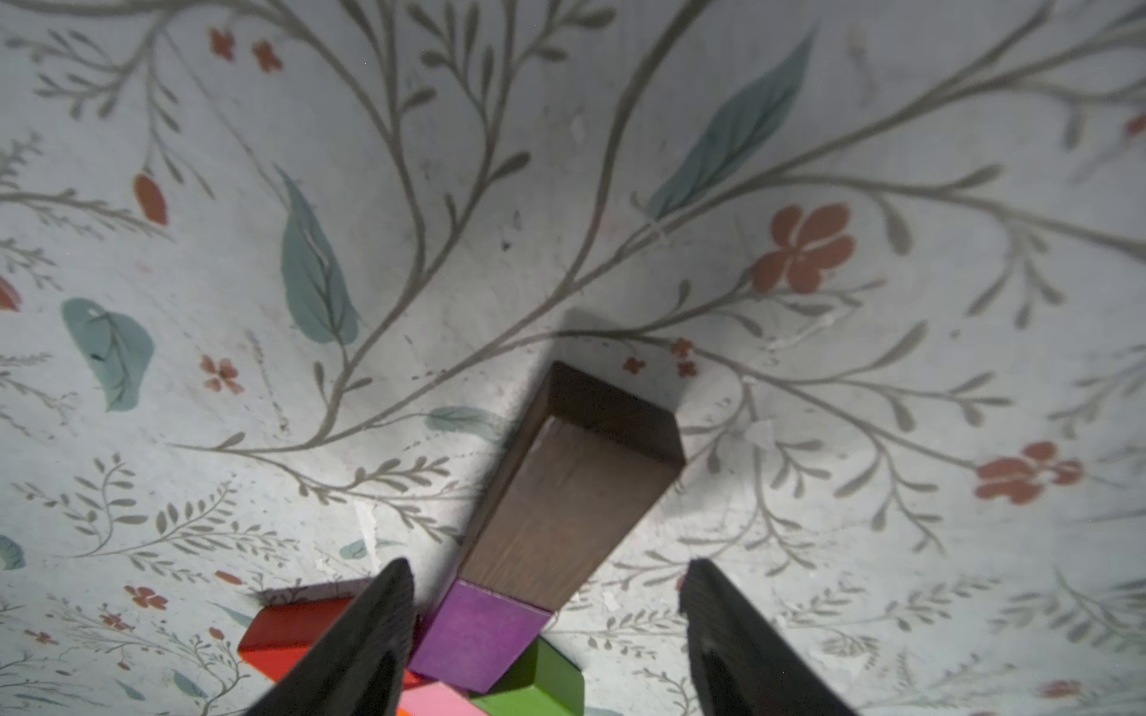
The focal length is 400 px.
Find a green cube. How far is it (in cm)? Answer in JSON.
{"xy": [539, 687], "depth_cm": 13.2}
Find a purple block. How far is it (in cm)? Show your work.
Pixel: (479, 630)
Edges: (426, 622), (519, 656)
Apparent span = √((519 - 426)² + (656 - 622)²) = 99 px
Physical span ≈ 3.0 cm
Distance = focal length × physical span / apparent span = 400 × 3.0 / 99 = 12.1 cm
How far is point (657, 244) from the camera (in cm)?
7.0
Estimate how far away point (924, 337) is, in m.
0.07
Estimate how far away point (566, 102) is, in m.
0.06
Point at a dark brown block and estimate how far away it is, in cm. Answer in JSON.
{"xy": [594, 456], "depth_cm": 7.7}
